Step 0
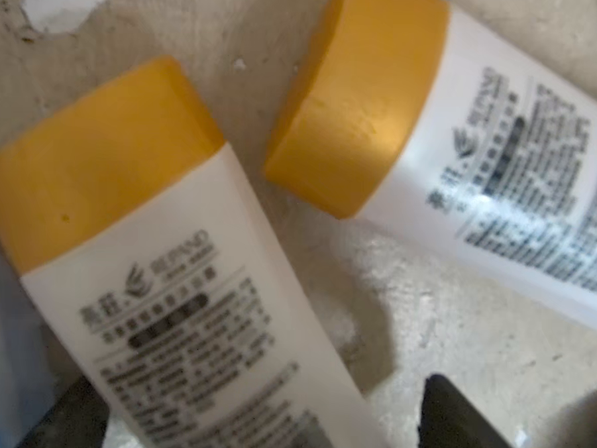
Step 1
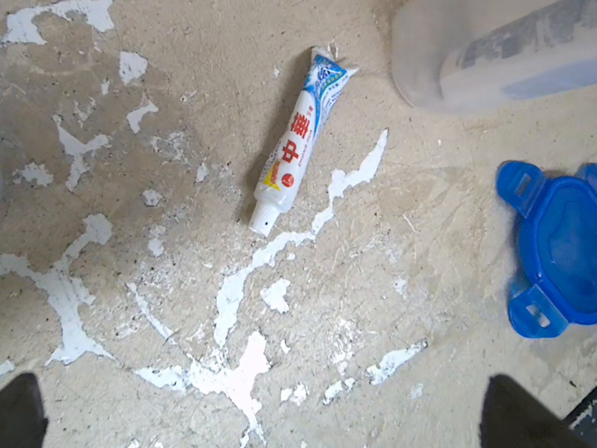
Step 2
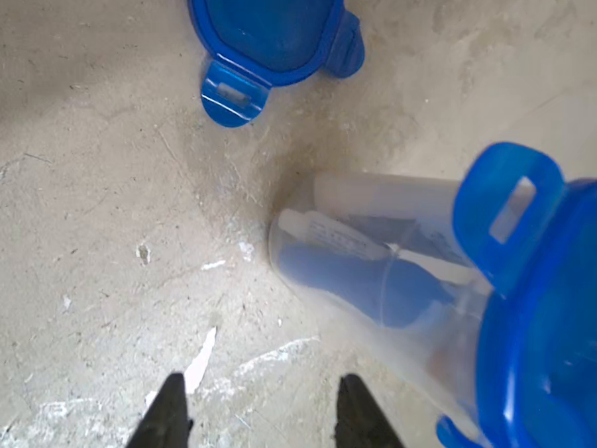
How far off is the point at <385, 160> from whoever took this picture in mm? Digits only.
274
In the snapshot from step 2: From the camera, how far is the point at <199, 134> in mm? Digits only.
216
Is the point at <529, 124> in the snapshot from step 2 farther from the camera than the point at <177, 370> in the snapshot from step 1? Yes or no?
Yes.
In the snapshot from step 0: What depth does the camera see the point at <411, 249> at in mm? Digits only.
108
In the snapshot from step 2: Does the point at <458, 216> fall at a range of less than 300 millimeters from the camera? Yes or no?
Yes.
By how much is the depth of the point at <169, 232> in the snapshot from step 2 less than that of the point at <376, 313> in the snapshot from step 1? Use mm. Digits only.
40
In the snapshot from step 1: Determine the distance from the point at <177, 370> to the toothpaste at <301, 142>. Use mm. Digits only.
116
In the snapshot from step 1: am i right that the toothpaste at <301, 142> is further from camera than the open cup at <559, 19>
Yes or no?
Yes.
